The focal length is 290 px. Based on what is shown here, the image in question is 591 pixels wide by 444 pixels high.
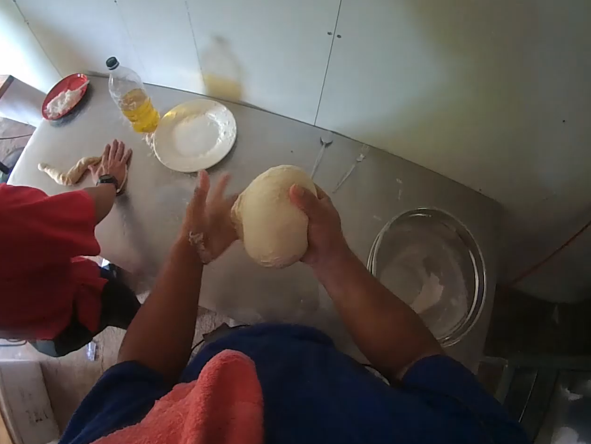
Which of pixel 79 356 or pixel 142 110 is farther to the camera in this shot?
pixel 79 356

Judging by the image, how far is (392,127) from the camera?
2.278 ft

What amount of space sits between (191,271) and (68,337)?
467mm

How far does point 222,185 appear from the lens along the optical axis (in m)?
0.489

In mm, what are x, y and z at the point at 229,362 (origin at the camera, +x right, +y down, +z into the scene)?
(-58, 131, 239)

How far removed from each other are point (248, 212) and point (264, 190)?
41mm

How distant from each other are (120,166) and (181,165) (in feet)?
0.638

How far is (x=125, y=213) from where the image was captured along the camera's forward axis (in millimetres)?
770

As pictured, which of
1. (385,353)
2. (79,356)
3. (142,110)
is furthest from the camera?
(79,356)

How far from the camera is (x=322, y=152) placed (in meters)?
0.830

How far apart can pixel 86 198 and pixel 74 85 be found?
804mm

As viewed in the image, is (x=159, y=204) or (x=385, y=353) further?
(x=159, y=204)

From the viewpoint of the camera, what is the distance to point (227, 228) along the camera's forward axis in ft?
1.589

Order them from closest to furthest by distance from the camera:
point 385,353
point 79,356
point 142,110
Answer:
point 385,353, point 142,110, point 79,356

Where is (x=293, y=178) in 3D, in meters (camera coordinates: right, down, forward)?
(-0.003, -0.055, 0.368)

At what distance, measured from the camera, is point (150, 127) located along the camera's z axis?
77.2 centimetres

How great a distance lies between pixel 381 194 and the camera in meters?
0.821

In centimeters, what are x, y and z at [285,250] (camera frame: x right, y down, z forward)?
(-1.3, 3.8, 38.8)

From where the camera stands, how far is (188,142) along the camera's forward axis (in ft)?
2.597

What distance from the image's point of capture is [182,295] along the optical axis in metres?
0.398

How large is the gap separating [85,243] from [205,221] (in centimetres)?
26.4

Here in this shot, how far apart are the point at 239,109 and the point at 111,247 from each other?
0.561 meters
